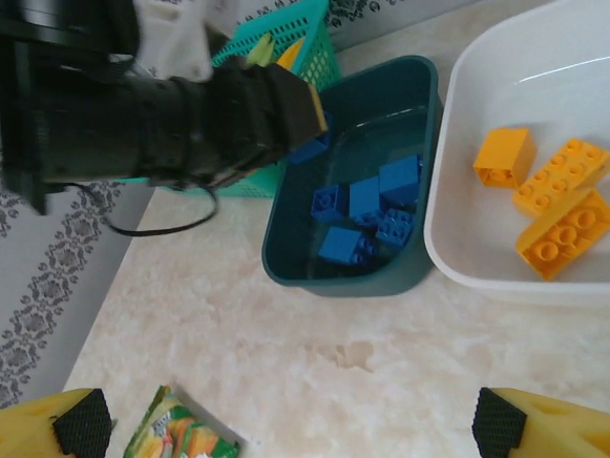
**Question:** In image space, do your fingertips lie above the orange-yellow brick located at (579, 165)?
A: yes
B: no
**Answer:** B

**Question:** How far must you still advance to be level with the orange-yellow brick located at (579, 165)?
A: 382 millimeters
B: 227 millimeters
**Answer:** B

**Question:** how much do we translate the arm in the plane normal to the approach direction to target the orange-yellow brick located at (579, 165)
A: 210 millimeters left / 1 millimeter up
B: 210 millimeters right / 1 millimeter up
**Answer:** B

